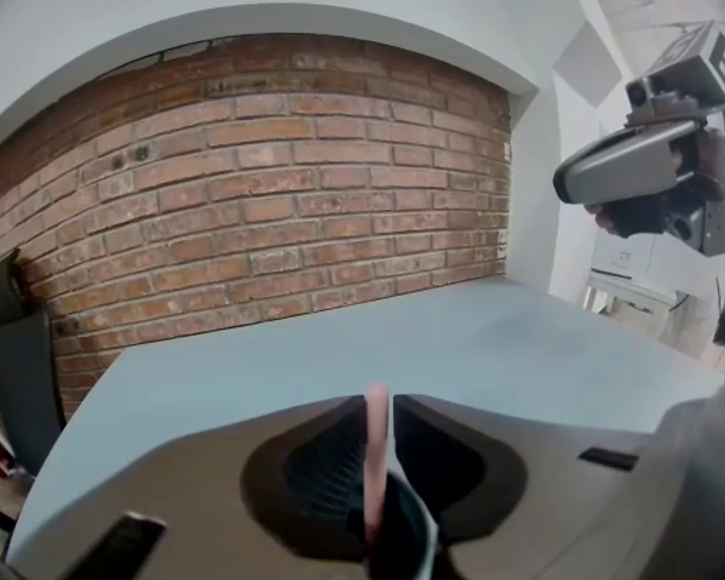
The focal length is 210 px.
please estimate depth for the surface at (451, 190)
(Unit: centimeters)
57.2
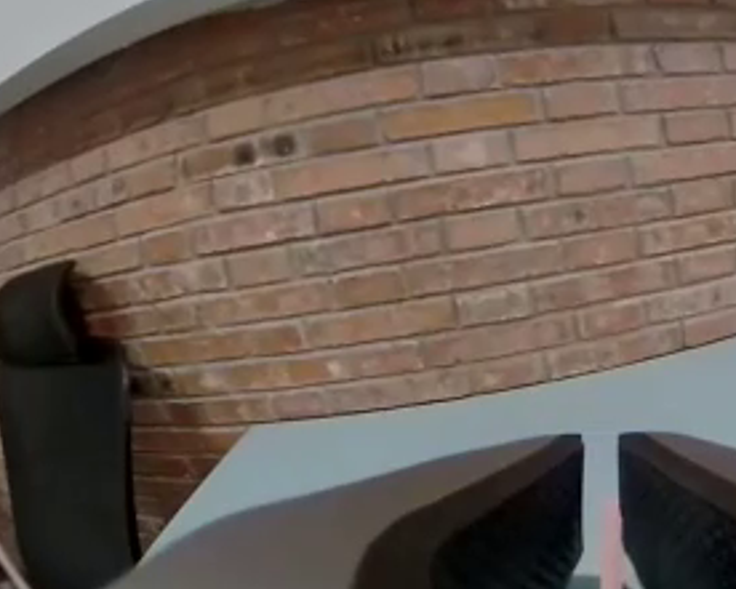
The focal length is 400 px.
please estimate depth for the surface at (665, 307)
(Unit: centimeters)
51.9
